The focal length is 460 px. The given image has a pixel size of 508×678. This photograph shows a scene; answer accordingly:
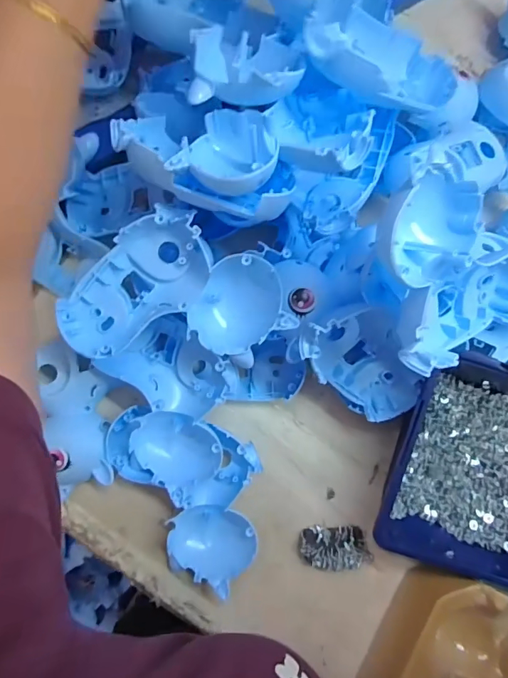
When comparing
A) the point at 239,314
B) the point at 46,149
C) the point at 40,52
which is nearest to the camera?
the point at 40,52

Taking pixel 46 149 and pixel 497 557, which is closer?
pixel 46 149

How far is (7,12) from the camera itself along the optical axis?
218 mm

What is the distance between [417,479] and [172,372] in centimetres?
23.0

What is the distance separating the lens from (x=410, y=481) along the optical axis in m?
0.396

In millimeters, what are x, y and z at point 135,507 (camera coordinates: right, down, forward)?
(-104, 148, 402)

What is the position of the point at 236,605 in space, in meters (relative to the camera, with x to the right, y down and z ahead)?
(-0.015, 0.228, 0.392)

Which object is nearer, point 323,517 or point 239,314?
point 239,314

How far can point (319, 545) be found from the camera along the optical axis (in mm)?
390

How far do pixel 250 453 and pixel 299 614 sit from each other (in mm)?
152

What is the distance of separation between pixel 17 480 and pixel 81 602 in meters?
0.773

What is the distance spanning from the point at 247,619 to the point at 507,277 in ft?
1.131

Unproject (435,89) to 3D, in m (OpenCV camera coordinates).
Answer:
(0.135, -0.186, 0.341)

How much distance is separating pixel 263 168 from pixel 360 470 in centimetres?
27.7

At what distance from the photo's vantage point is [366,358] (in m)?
0.367

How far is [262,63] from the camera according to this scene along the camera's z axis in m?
0.312

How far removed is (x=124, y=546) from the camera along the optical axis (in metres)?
0.396

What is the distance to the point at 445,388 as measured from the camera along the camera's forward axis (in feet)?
1.261

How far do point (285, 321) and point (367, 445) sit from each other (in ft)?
0.554

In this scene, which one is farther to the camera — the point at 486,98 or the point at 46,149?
the point at 486,98

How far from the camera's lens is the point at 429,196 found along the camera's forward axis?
0.886ft

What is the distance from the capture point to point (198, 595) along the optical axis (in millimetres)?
395

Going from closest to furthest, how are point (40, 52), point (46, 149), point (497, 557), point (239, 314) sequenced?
point (40, 52), point (46, 149), point (239, 314), point (497, 557)
